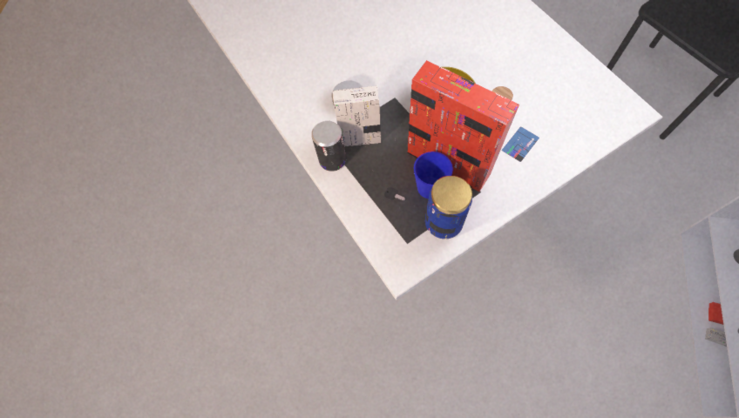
The cup at 430,171 lies at a distance from the can at 328,145 of about 24 centimeters.
The estimated distance from the box at 358,115 to point 5,246 is 194 centimeters.
From the camera's viewpoint, the closer of the box at 358,115 and point 683,144 is the box at 358,115.
The actual distance between point 456,232 and point 324,166 is close to 34 centimeters.
Measured point to point, point 683,144 and point 410,139 are 171 centimeters apart.
The distance between the camera and the cup at 430,171 comes out to 107 centimeters.
